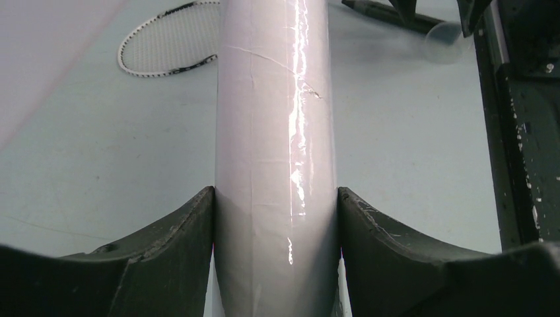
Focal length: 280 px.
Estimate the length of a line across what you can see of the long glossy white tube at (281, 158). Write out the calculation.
True span ≈ 5.4 cm
Endpoints: (216, 158), (333, 158)
Span in pixels = 333 − 216 = 117 px
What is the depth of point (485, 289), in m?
0.046
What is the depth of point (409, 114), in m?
0.386
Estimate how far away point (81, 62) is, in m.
0.541
